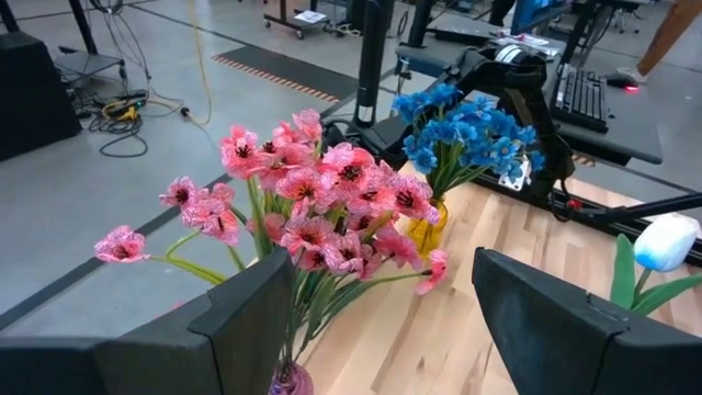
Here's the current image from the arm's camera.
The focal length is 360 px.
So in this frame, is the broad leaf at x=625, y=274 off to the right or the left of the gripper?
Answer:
right
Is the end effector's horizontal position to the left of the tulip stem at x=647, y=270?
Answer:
yes
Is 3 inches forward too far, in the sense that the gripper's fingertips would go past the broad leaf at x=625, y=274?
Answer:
no
